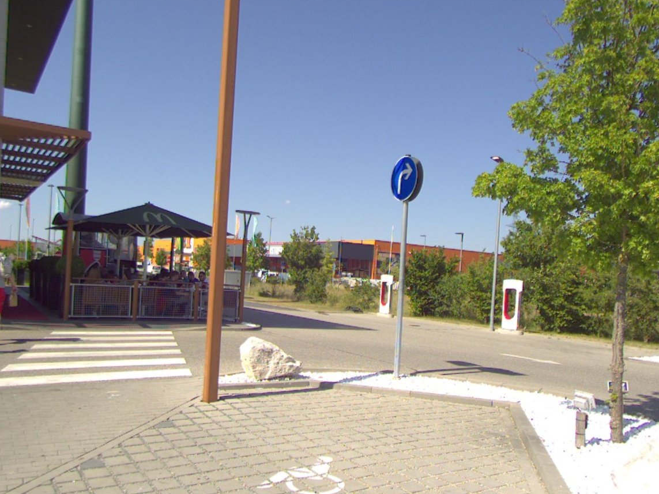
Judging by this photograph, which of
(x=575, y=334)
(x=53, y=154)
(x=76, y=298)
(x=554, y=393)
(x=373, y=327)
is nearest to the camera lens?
(x=554, y=393)

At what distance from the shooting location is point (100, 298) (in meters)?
13.6

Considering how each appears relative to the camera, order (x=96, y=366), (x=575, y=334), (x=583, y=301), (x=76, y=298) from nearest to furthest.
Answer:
1. (x=96, y=366)
2. (x=76, y=298)
3. (x=575, y=334)
4. (x=583, y=301)

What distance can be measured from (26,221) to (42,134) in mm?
60877

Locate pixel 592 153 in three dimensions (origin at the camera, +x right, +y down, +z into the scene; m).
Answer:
(2.23, -0.75, 5.00)

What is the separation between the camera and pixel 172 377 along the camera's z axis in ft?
23.5

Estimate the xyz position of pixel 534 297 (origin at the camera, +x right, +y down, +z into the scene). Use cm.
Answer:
(769, 187, 2172)

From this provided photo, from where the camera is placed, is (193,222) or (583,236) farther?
(193,222)

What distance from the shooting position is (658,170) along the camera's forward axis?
14.5 ft

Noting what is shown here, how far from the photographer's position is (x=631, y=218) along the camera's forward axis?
4864mm

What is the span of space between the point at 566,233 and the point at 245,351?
13.4 ft

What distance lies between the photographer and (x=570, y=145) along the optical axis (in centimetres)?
512

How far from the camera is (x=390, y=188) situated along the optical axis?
821 cm

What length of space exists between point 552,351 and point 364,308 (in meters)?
14.2

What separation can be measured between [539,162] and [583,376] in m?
5.00

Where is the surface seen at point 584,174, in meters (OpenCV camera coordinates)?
(2.06, -0.56, 4.75)

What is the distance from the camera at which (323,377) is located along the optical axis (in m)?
7.52

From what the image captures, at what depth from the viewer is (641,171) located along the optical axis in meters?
4.86

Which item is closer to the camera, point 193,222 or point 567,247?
point 567,247

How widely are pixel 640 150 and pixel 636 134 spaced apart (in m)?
0.66

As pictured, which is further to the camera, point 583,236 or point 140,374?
point 140,374

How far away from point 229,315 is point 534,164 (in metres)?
12.1

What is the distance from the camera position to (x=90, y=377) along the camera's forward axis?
693cm
